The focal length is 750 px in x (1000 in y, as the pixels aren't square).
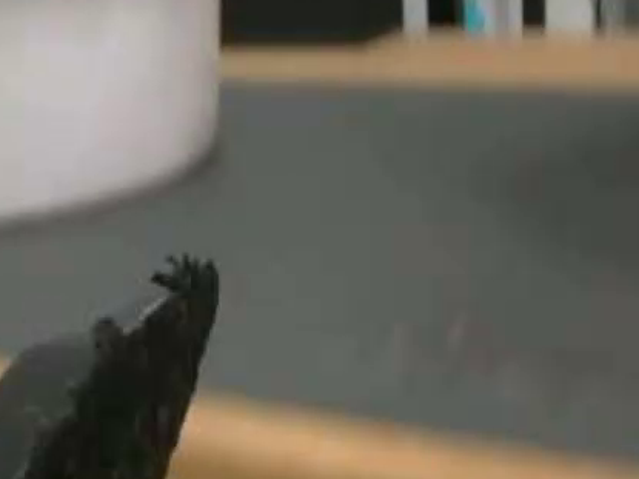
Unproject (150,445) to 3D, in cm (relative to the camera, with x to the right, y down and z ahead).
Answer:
(-2.2, 2.1, 10.6)

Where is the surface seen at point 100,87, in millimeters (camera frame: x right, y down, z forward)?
(-104, -56, 399)

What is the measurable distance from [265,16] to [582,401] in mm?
662

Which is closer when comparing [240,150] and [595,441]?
[595,441]

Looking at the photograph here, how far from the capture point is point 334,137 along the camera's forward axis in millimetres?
508

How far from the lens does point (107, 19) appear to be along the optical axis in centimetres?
39.0

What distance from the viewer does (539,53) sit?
27.40 inches

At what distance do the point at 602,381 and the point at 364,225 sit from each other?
0.161 metres

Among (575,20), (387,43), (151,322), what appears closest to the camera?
(151,322)

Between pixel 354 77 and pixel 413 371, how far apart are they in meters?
0.437

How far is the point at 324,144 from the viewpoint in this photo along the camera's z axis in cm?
49.6

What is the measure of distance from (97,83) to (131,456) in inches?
12.49

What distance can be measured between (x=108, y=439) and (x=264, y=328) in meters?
0.203

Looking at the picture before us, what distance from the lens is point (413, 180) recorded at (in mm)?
417

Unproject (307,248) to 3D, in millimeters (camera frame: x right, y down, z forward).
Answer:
(-4, 3, 356)

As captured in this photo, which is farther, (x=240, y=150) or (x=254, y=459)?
(x=240, y=150)

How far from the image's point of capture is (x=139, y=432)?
0.104 meters

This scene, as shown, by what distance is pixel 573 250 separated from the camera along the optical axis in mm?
317

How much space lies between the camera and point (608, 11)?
6.493ft

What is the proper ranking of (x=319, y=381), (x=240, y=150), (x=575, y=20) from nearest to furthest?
1. (x=319, y=381)
2. (x=240, y=150)
3. (x=575, y=20)

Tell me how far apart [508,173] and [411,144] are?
83 millimetres

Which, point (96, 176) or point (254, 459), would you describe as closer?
point (254, 459)

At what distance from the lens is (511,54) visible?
69.3cm
